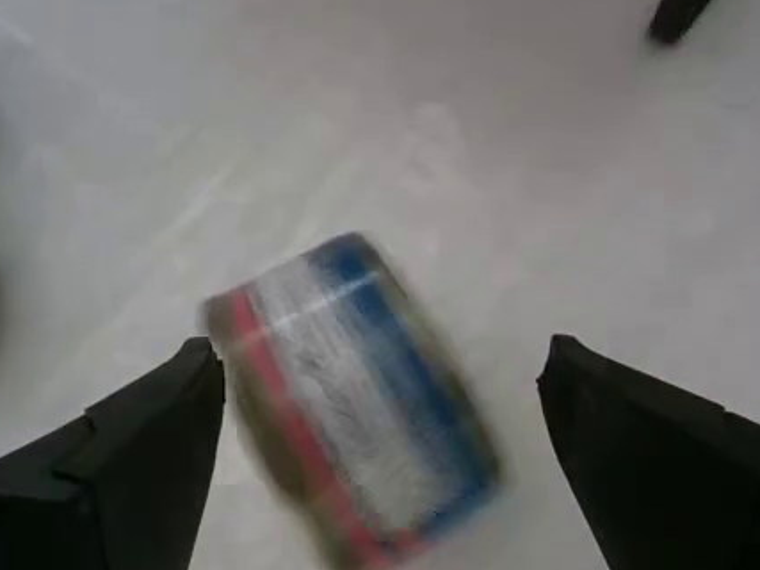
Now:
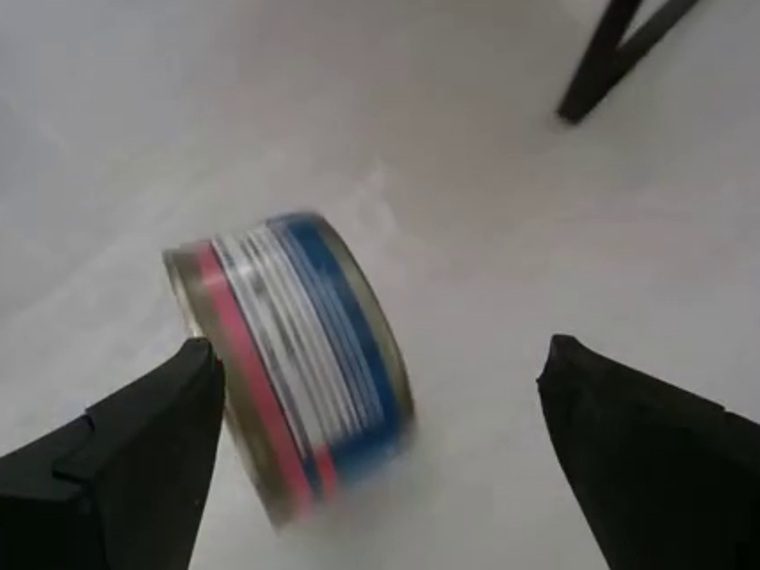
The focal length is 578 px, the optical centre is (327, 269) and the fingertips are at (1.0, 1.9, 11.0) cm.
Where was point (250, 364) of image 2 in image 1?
[297, 429]
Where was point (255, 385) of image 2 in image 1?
[305, 451]
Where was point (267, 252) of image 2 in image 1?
[306, 299]
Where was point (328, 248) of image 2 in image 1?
[374, 284]
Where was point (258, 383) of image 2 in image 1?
[309, 449]
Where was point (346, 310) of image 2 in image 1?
[401, 360]
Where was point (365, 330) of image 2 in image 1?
[428, 381]
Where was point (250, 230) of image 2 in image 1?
[288, 271]
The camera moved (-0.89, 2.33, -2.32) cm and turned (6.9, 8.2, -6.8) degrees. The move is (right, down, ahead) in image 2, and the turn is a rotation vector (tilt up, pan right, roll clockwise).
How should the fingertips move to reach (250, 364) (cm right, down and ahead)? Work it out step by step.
Match in image 1: (297, 429)
Lens distortion: small
With the camera's turn undone = (297, 429) rotated by (-6.9, -8.2, 6.8) degrees = (185, 501)
Shift in y = 501 - 364 = 137 px
Pixels from centre = 501 - 269 = 232 px
Depth = (focal length * move down - pixels from centre * move ahead) / shift = (578 * 2.33 - 232 * (-2.32)) / 137 = (1346.74 - (-538.24)) / 137 = 1884.98 / 137 = 13.8 cm
Right of the camera = (x - centre x) * depth / focal length = (250 - 327) * 13.8 / 578 = -1.8 cm
Down from the camera = (y - centre y) * depth / focal length = (364 - 269) * 13.8 / 578 = 2.3 cm
Offset = (right, down, depth) - fingertips = (-1.8, 2.3, 13.8) - (1.0, 1.9, 11.0) = (-2.8, 0.4, 2.8) cm
Between the fingers? no
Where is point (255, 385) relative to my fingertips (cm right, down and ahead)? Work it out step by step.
Match in image 1: (305, 451)
Lens distortion: small
With the camera's turn undone = (305, 451) rotated by (-6.9, -8.2, 6.8) degrees = (191, 526)
Shift in y = 526 - 385 = 141 px
Pixels from centre = 526 - 269 = 257 px
Depth = (focal length * move down - pixels from centre * move ahead) / shift = (578 * 2.33 - 257 * (-2.32)) / 141 = (1346.74 - (-596.24)) / 141 = 1942.98 / 141 = 13.8 cm
Right of the camera = (x - centre x) * depth / focal length = (255 - 327) * 13.8 / 578 = -1.7 cm
Down from the camera = (y - centre y) * depth / focal length = (385 - 269) * 13.8 / 578 = 2.8 cm
Offset = (right, down, depth) - fingertips = (-1.7, 2.8, 13.8) - (1.0, 1.9, 11.0) = (-2.7, 0.9, 2.8) cm
Between the fingers? no
